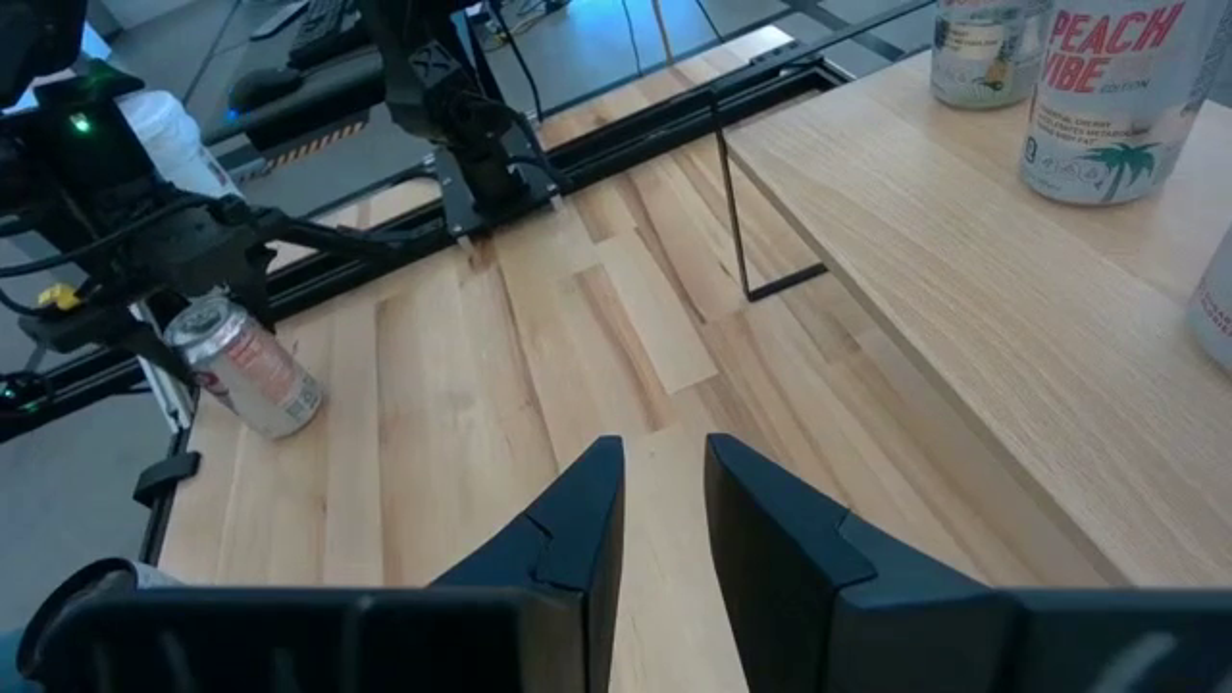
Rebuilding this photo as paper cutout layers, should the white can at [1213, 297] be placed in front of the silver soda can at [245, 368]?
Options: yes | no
yes
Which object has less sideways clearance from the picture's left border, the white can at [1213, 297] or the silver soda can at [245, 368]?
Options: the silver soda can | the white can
the silver soda can
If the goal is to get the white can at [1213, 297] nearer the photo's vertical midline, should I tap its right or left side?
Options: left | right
right
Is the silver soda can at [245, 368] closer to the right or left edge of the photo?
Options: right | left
left
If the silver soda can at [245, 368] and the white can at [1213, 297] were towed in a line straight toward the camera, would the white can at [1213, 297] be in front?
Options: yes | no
yes
